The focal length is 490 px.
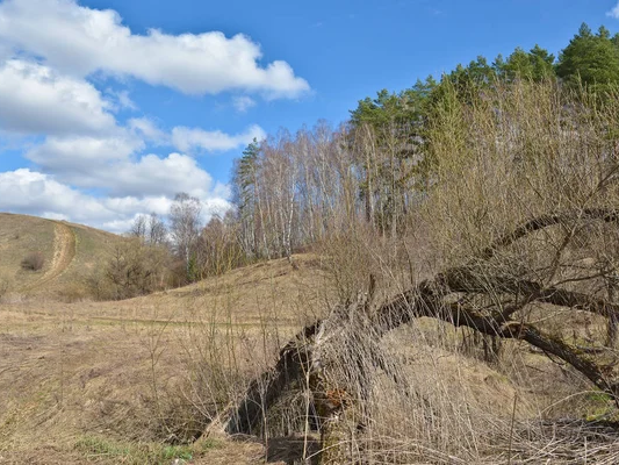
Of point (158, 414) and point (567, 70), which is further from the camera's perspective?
point (567, 70)

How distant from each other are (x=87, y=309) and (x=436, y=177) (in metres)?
21.6

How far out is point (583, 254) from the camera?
5.05m

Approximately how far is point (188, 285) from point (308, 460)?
483 cm

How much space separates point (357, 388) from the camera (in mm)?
4334

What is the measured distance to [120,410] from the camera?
26.0 feet

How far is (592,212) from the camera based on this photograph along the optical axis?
472cm

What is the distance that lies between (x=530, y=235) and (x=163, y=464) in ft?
15.0

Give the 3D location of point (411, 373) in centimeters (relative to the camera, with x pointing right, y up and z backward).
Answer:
(94, -129, -444)

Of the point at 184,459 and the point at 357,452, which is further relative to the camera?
the point at 184,459

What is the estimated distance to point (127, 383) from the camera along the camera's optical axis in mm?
9072

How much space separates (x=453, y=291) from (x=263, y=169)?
1126 inches

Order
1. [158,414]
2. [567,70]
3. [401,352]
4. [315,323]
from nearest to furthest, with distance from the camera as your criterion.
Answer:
[401,352], [315,323], [158,414], [567,70]

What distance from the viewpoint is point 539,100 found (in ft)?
21.9

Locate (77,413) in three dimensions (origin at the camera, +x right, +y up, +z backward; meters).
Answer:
(-3.84, -2.99, -8.17)

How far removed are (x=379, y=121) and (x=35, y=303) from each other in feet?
72.1

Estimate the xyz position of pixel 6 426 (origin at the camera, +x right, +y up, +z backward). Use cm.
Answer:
(-493, -315, -806)

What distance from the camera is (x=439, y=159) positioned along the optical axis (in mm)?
7452

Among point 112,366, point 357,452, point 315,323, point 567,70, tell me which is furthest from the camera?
point 567,70

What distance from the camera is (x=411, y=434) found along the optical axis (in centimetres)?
388

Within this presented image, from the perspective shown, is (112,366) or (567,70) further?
(567,70)

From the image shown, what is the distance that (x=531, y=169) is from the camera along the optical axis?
237 inches

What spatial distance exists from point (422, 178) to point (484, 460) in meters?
5.38
